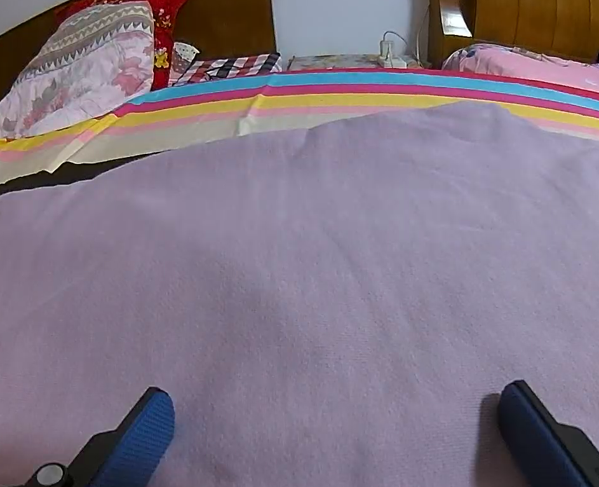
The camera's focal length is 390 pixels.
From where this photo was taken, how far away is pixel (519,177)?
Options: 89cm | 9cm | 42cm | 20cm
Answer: 20cm
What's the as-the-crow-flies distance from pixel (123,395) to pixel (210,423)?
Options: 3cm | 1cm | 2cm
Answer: 3cm
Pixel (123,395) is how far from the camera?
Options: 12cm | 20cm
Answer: 12cm
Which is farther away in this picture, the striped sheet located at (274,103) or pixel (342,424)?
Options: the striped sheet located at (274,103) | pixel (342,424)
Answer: the striped sheet located at (274,103)
